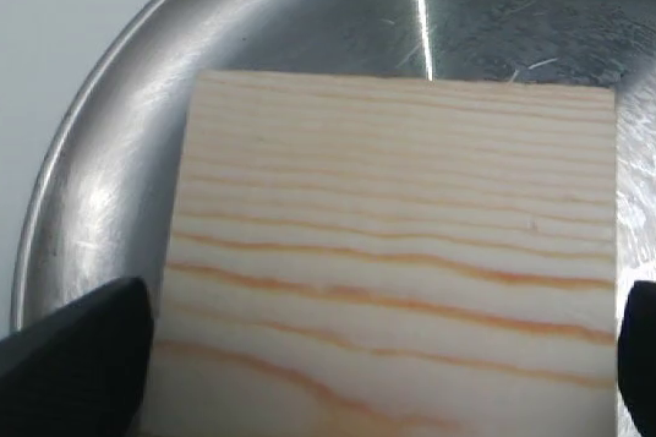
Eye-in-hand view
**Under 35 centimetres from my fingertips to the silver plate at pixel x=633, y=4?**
Yep.

